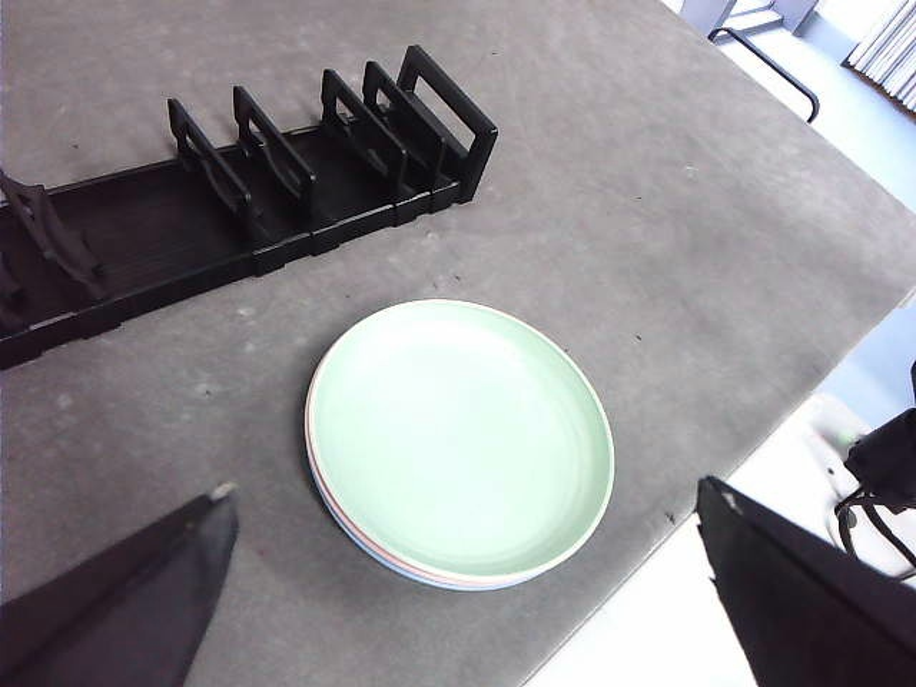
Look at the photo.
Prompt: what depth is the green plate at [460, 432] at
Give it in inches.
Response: ~17.7 inches

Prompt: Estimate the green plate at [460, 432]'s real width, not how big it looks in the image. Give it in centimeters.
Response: ~20.2 centimeters

